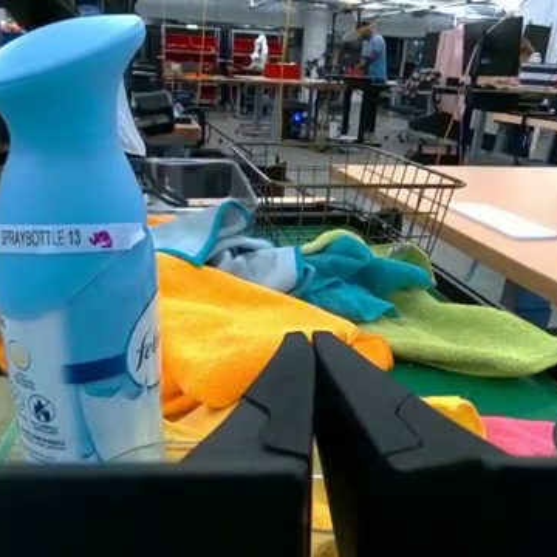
| the light-blue microfiber towel near <205, 239> left or right of hand | left |
| the light-blue microfiber towel near <205, 239> z-depth | 15.9 in |
